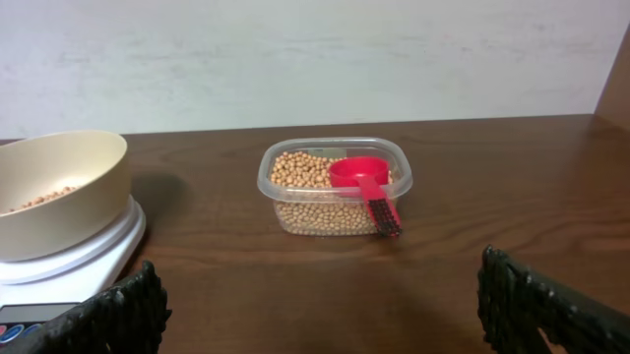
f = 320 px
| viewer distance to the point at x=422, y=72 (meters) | 0.56 |
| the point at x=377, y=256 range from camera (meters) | 0.33 |
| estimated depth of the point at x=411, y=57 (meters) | 0.55 |
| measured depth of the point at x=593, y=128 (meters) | 0.55 |
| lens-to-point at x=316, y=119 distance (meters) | 0.60 |
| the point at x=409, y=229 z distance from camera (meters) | 0.36 |
